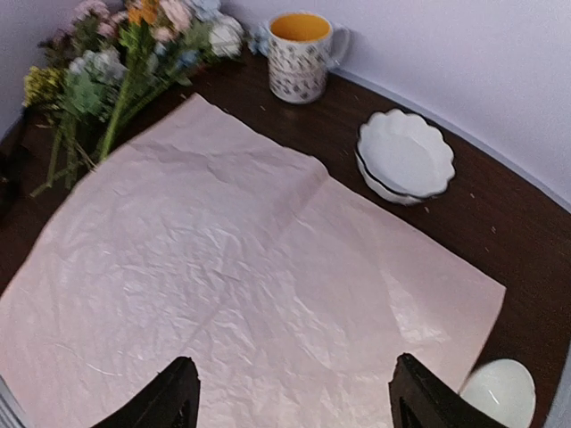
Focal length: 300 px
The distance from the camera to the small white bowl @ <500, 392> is 24.8 centimetres.
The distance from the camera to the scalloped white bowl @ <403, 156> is 39.9 centimetres.
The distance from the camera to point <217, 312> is 32.1 centimetres.
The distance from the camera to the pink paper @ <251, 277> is 33.9 centimetres.
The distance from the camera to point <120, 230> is 35.0 centimetres.
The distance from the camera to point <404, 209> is 37.7 centimetres.
